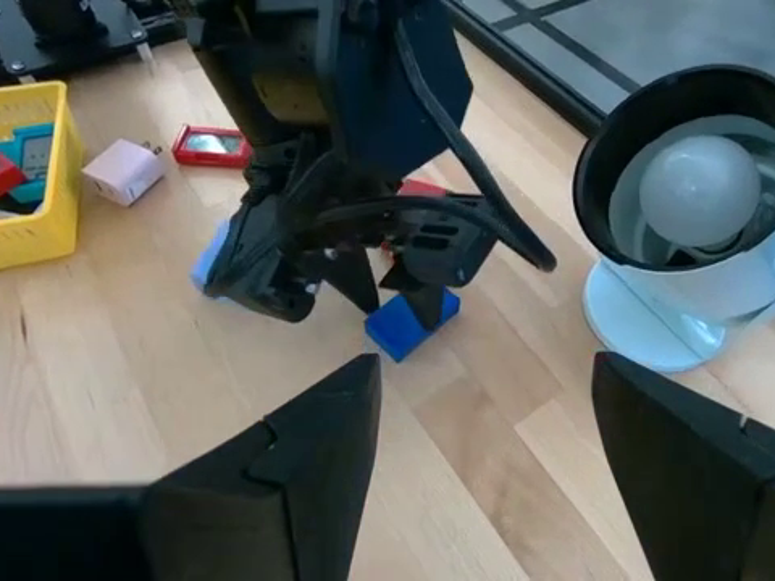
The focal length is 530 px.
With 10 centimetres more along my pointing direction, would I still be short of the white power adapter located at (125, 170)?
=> yes
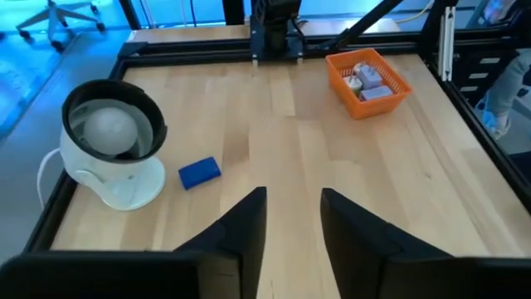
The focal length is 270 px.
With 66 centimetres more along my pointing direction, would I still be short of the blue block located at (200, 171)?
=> no
